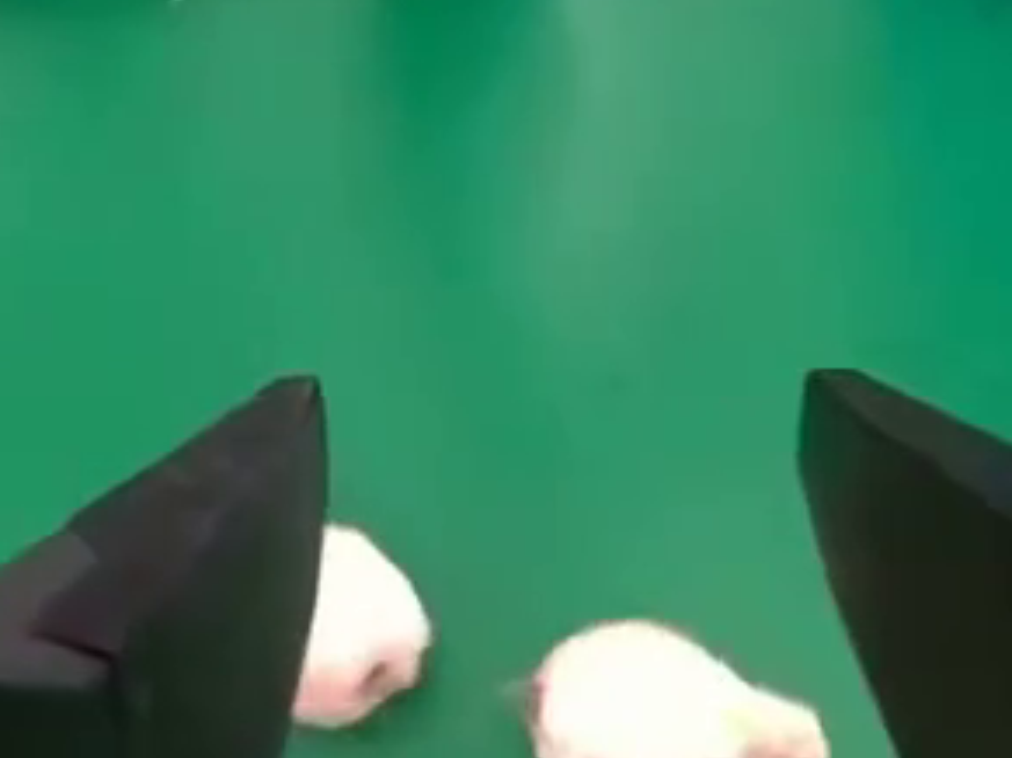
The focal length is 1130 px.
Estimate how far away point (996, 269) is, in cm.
32.5
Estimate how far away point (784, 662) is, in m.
0.28
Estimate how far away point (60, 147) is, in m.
0.39
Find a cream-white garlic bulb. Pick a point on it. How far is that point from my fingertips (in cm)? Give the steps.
Where the fingertips would meet: pixel (550, 439), depth ≈ 10.9 cm
Cream-white garlic bulb: pixel (645, 718), depth ≈ 24.6 cm
Forward = object depth - fingertip depth = 24.6 - 10.9 = 13.7 cm
Right of the fingertips ≈ 3.4 cm
Down from the fingertips ≈ 8.4 cm
Straight-line distance = √(forward² + right² + down²) = √(13.7² + 3.4² + 8.4²) = 16.4 cm
